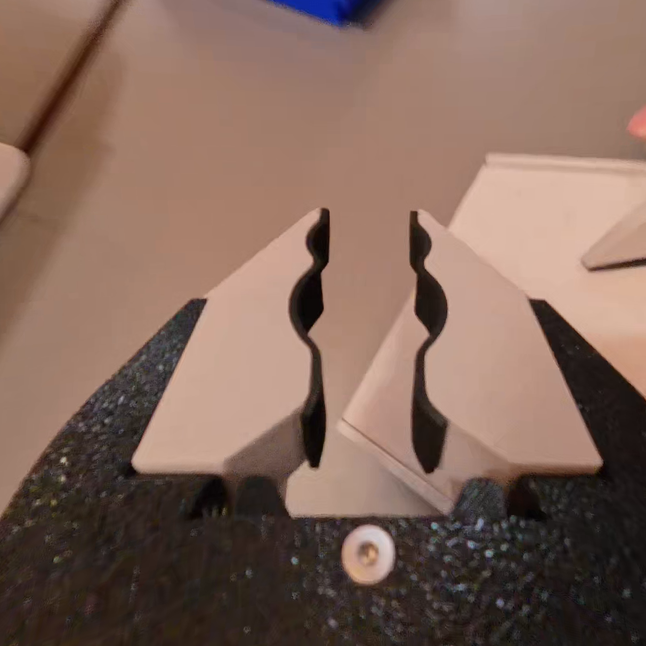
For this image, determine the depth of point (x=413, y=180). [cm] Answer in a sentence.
The range from the camera to point (x=413, y=180) is 27.0 cm.
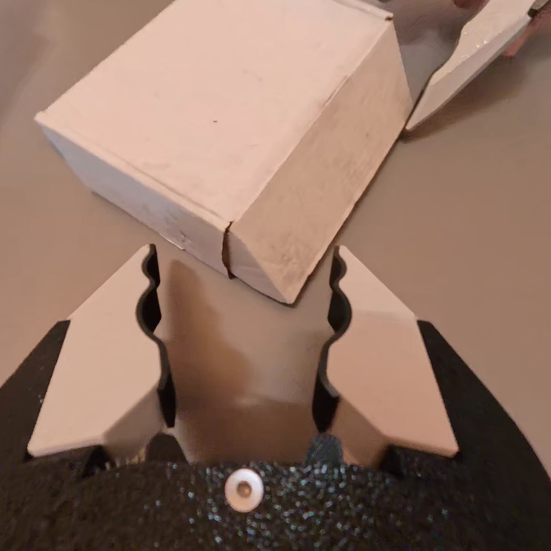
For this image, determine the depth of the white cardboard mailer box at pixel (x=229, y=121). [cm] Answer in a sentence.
The range from the camera to the white cardboard mailer box at pixel (x=229, y=121) is 13.7 cm.
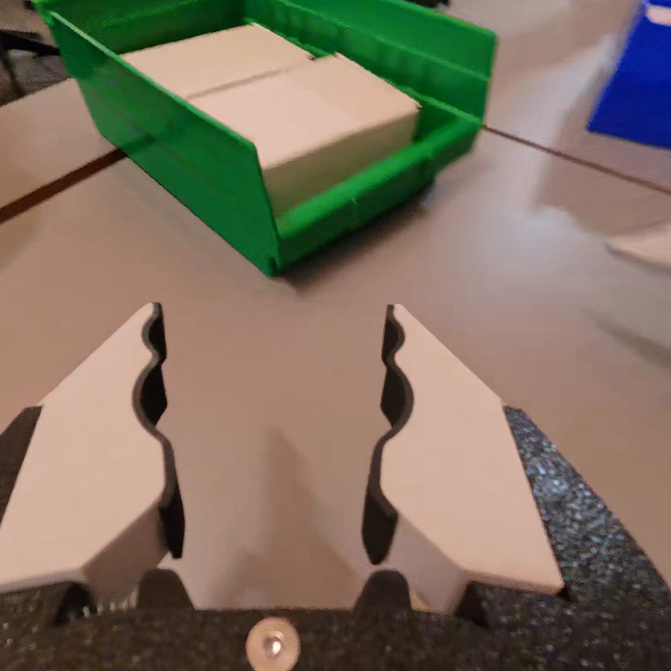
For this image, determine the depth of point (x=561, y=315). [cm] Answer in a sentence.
The range from the camera to point (x=561, y=315) is 30.6 cm.
